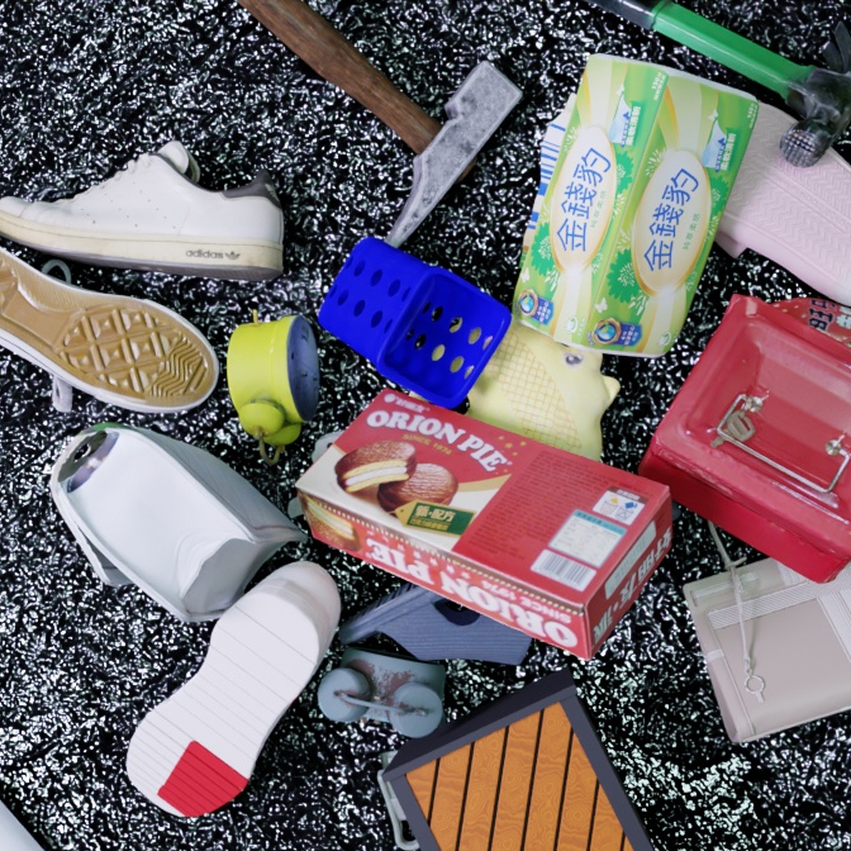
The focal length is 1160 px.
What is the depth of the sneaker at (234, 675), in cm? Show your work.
Edges: (327, 572), (153, 803)
Real span across the view ≈ 21.9 cm
Apparent span = √((327 - 153)² + (803 - 572)²) = 289 px
Distance from the camera = focal length × real span / apparent span = 1160 × 21.9 / 289 = 87.9 cm
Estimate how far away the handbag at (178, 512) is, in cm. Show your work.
Edges: (79, 434), (241, 594)
Real span across the view ≈ 16.5 cm
Apparent span = √((241 - 79)² + (594 - 434)²) = 228 px
Distance from the camera = focal length × real span / apparent span = 1160 × 16.5 / 228 = 83.9 cm
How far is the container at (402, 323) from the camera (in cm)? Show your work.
Edges: (335, 276), (485, 366)
Real span across the view ≈ 12.9 cm
Apparent span = √((485 - 335)² + (366 - 276)²) = 175 px
Distance from the camera = focal length × real span / apparent span = 1160 × 12.9 / 175 = 85.5 cm
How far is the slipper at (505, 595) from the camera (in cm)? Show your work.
Edges: (312, 533), (671, 523)
Real span across the view ≈ 26.3 cm
Apparent span = √((671 - 312)² + (533 - 523)²) = 359 px
Distance from the camera = focal length × real span / apparent span = 1160 × 26.3 / 359 = 85.0 cm
